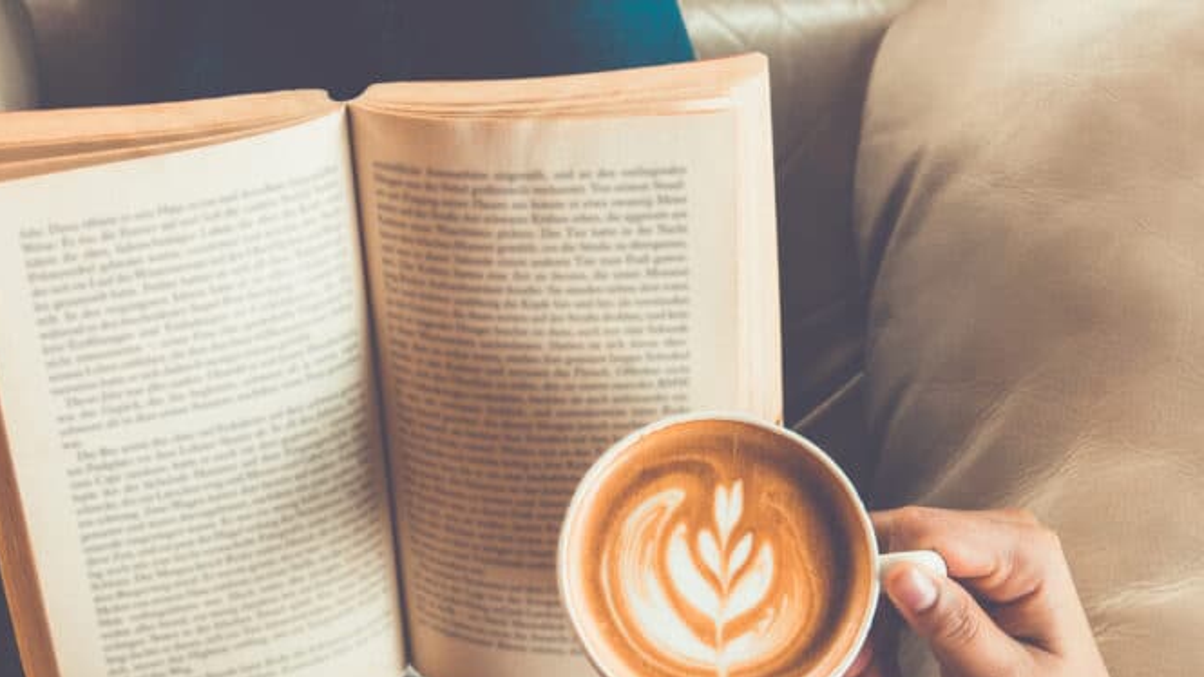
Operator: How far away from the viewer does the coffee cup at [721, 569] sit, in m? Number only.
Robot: 0.506
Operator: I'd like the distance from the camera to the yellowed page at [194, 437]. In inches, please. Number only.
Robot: 20.3
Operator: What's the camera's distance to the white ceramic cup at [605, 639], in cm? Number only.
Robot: 49.7
